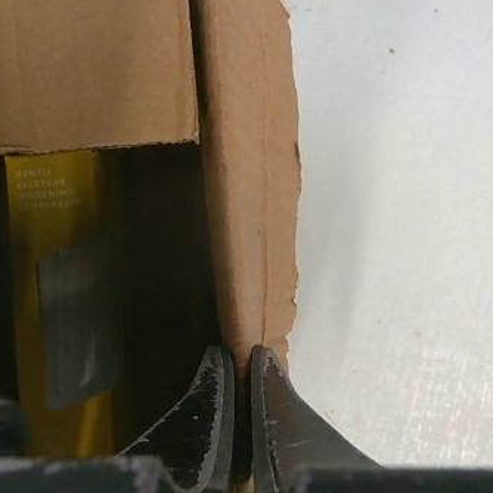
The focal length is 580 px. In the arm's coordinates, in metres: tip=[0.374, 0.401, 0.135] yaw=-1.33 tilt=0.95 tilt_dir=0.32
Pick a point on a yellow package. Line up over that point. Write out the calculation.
Yellow package: pixel (68, 337)
Where the gripper would land: (269, 335)
Error right in the picture ≈ -0.078 m
Error up in the picture ≈ 0.001 m
Picture right, in the arm's axes = (cos(yaw), sin(yaw)) = (cos(-1.33), sin(-1.33)) = (0.238, -0.971)
Picture up, in the arm's axes = (-sin(yaw), cos(yaw)) = (0.971, 0.238)
Move = error right · picture right + error up · picture up = -0.078 · (0.238, -0.971) + 0.001 · (0.971, 0.238) = (-0.018, 0.076) m
Target = tip + move = (0.374, 0.401) + (-0.018, 0.076) = (0.356, 0.477) m
Length of the move = √((-0.018)² + 0.076²) = 0.078 m
Lined up before the move (within 0.02 m)? 0.078 ≥ 0.02, so no
